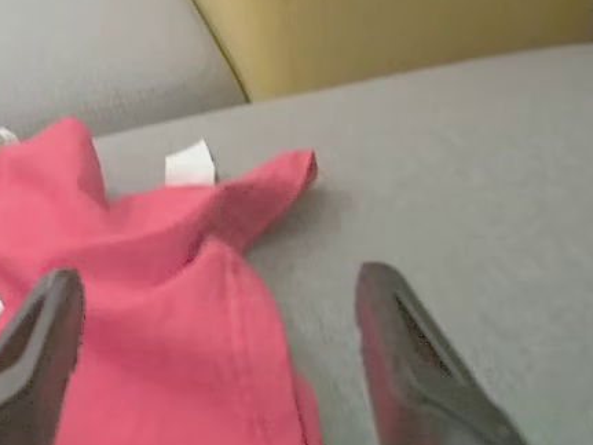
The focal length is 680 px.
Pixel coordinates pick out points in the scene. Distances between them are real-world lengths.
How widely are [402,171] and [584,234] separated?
91 mm

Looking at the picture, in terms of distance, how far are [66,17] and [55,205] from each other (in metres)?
0.582

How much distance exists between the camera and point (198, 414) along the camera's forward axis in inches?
8.46

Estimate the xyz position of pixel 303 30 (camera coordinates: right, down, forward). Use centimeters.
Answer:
(0.5, -16.2, 58.2)

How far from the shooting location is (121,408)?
22.1 centimetres

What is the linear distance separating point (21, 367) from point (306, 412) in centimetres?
13.5

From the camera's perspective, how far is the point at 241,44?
676 millimetres

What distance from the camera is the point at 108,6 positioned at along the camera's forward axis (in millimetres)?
834

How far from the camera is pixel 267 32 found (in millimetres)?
609

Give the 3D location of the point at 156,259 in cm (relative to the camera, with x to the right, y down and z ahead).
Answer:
(-5.3, 1.4, 25.2)

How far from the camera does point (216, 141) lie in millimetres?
409

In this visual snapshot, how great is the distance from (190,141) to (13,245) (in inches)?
6.59

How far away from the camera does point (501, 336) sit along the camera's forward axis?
24.4 cm

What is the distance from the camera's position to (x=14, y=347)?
90 millimetres

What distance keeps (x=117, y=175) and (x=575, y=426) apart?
26.2 centimetres

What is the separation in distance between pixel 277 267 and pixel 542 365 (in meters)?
0.107

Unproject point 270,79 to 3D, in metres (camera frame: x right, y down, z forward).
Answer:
(-0.025, -0.133, 0.636)

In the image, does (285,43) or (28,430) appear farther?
(285,43)

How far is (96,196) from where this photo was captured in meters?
0.303
